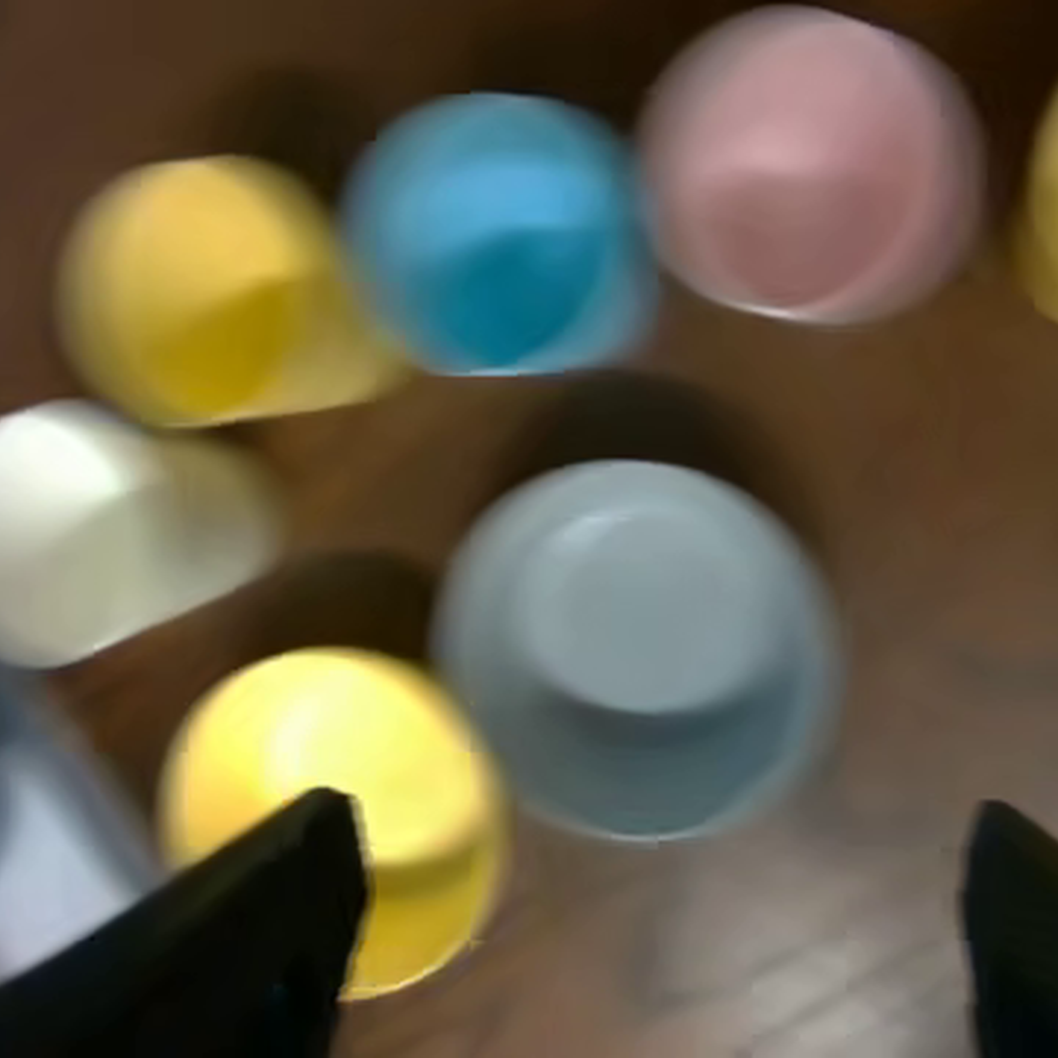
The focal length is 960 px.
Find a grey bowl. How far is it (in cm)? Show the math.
Position in the image: (636, 648)
Edges: (535, 476), (748, 814)
Apparent size = sqrt((748 - 535)^2 + (814 - 476)^2) = 400 px
Actual size: about 13.0 cm
Depth = focal length * actual size / apparent size = 960 * 13.0 / 400 = 31.2 cm
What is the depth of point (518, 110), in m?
0.251
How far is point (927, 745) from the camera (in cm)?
32.2
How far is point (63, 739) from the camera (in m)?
0.382
